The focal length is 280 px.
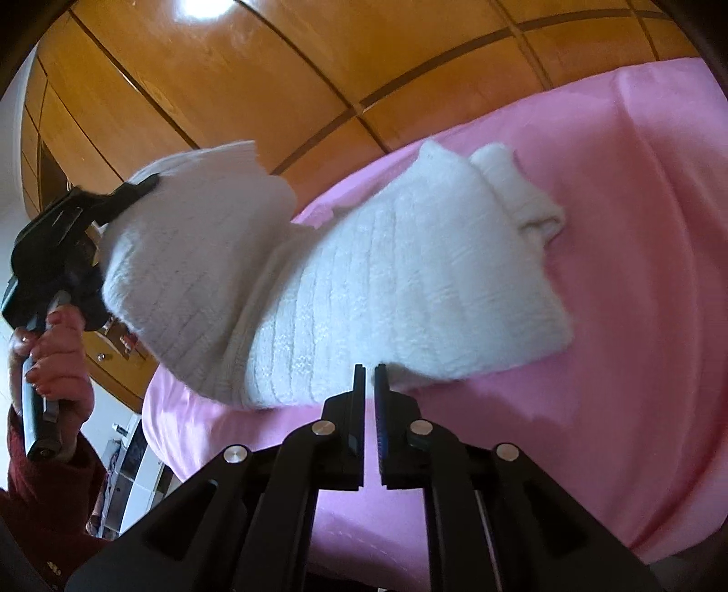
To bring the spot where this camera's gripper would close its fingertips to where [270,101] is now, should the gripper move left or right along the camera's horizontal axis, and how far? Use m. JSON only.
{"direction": "left", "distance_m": 0.209}

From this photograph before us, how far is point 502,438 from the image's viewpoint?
0.308 feet

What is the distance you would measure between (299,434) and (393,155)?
0.55 m

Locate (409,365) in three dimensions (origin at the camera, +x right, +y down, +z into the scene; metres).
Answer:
(0.021, 0.027, 0.122)

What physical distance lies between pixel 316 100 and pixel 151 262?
52.8 centimetres

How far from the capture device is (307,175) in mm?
631

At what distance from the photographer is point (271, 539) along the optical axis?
3.8 centimetres

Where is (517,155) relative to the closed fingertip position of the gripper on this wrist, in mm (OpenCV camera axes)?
(155, -187, 90)

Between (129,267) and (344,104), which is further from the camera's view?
(344,104)

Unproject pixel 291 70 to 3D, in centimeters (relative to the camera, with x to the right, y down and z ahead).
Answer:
(-14.9, -50.0, 42.3)

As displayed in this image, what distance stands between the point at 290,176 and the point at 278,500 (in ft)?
2.34

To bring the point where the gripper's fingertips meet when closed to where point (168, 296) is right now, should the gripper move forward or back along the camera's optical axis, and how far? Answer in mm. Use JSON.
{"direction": "forward", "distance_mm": 31}

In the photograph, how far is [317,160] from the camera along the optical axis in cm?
59.6

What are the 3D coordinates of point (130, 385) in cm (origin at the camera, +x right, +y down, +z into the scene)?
(-193.6, 66.1, 167.0)

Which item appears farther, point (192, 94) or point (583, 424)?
point (192, 94)

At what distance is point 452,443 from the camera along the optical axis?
0.07m

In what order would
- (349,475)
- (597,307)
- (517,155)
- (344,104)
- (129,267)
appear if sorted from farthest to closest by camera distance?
(344,104), (517,155), (129,267), (597,307), (349,475)

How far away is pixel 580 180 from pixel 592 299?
0.11 metres

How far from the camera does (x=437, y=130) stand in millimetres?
484

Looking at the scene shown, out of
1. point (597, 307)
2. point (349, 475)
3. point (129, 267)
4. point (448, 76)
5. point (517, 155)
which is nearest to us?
point (349, 475)

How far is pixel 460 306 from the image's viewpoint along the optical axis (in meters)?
0.11

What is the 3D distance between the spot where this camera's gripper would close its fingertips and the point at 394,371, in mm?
16

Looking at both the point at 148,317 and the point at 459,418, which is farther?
the point at 148,317

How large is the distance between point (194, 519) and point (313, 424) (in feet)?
0.15

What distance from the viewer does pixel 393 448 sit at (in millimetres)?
71

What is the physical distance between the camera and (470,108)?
427 mm

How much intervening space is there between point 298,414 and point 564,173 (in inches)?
10.65
